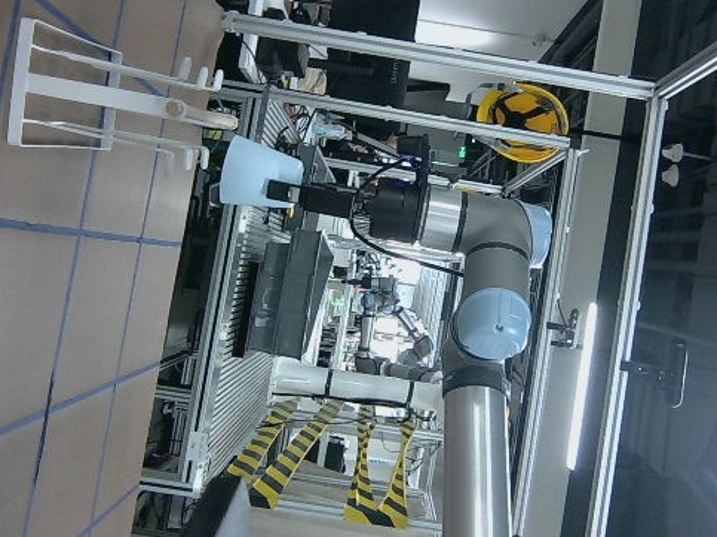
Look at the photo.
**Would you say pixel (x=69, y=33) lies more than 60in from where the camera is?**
no

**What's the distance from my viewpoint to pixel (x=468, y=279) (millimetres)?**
756mm

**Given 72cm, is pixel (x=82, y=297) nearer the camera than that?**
no

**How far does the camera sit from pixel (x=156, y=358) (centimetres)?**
137cm

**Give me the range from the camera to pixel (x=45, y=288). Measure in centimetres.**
88cm

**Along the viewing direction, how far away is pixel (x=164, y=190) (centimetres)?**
125cm

